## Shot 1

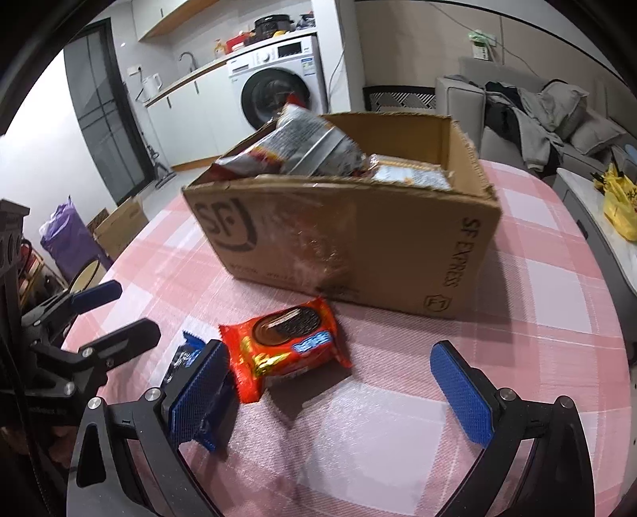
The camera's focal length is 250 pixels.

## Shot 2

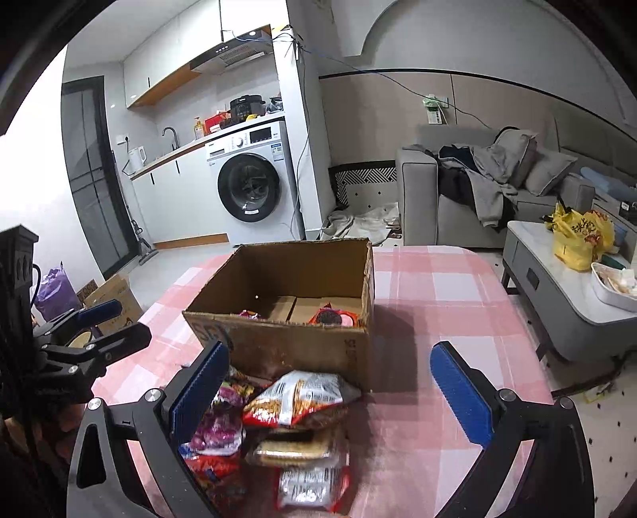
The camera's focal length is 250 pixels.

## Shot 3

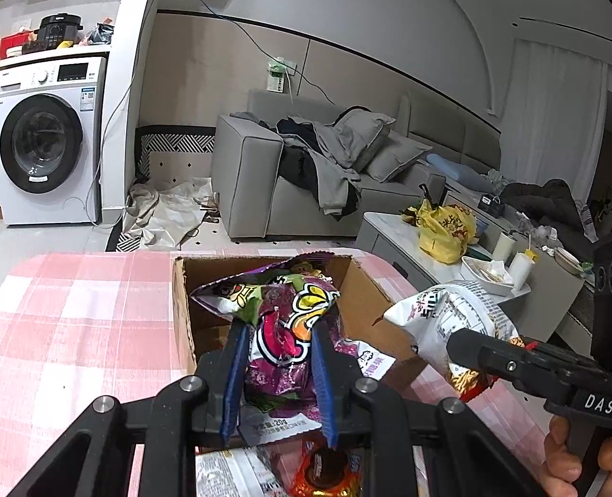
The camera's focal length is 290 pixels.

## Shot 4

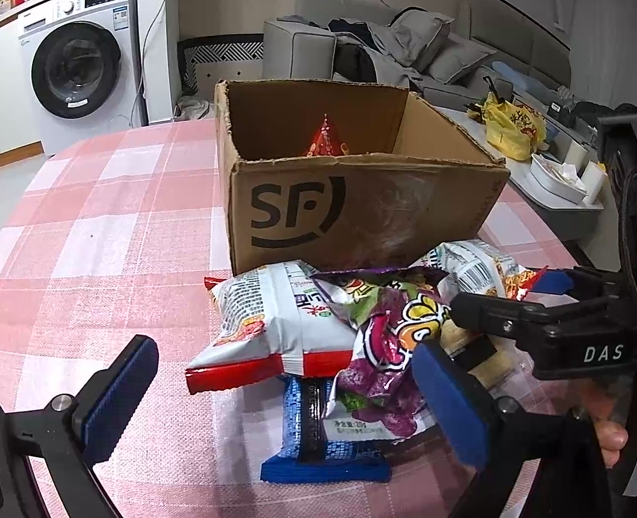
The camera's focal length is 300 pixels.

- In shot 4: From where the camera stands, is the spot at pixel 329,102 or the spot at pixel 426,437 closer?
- In the depth comparison of the spot at pixel 329,102 and the spot at pixel 426,437, the closer one is the spot at pixel 426,437.
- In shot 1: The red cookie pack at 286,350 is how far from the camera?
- The picture puts the red cookie pack at 286,350 at a depth of 0.139 m.
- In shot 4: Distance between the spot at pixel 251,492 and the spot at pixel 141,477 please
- The 3D distance between the spot at pixel 251,492 and the spot at pixel 141,477 comes to 0.068 m.
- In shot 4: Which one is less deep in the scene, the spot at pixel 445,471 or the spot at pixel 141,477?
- Weighing the spot at pixel 445,471 against the spot at pixel 141,477 for camera distance, the nearer is the spot at pixel 141,477.
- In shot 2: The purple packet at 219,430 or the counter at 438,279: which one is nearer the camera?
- Between the purple packet at 219,430 and the counter at 438,279, the one more in the foreground is the purple packet.
